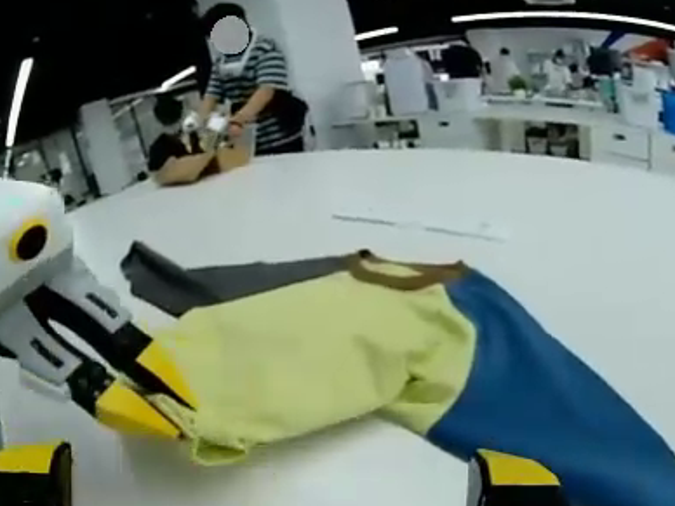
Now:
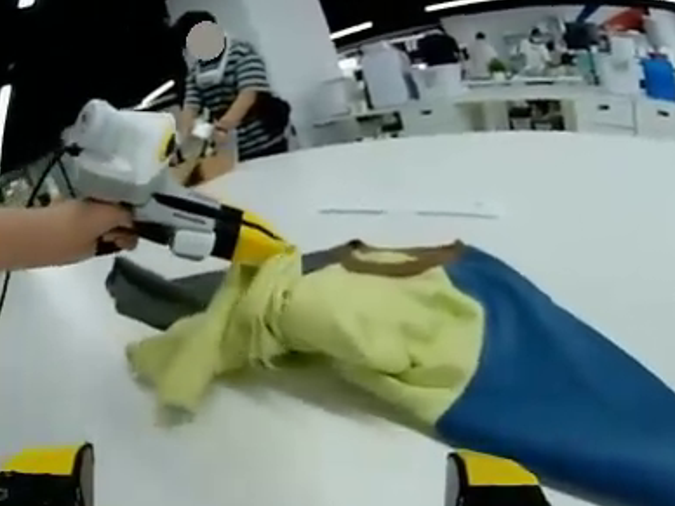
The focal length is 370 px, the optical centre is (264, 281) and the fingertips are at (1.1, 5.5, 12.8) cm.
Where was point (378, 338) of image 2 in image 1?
[379, 348]
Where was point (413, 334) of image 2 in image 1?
[412, 348]
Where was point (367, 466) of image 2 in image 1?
[363, 469]
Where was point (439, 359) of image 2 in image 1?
[433, 374]
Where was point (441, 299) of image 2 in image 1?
[439, 317]
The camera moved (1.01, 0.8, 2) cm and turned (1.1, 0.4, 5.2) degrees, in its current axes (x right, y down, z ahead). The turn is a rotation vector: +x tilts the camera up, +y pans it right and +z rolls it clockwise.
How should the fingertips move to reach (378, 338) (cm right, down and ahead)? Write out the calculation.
Same point in image 1: (379, 348)
Lens distortion: small
Without the rotation = (379, 348) rotated by (-1.1, -0.4, -5.2) degrees = (382, 345)
Shift in y = 345 − 338 = 7 px, too small to triangulate
Depth ≈ 22.0 cm
Right of the camera ≈ 7.1 cm
Down from the camera ≈ 3.5 cm
Offset = (right, down, depth) − fingertips = (7.1, 3.5, 22.0) − (1.1, 5.5, 12.8) = (6.0, -2.0, 9.2) cm
Would closing now pinch that exact spot? no
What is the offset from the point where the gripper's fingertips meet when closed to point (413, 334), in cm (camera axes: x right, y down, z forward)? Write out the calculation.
Same point in image 1: (412, 348)
Lens distortion: small
Without the rotation = (412, 348) rotated by (-1.1, -0.4, -5.2) degrees = (415, 342)
Shift in y = 342 − 334 = 8 px, too small to triangulate
Depth ≈ 23.5 cm
Right of the camera ≈ 10.1 cm
Down from the camera ≈ 3.6 cm
Offset = (right, down, depth) − fingertips = (10.1, 3.6, 23.5) − (1.1, 5.5, 12.8) = (9.0, -1.9, 10.7) cm
Would closing now pinch that exact spot? no
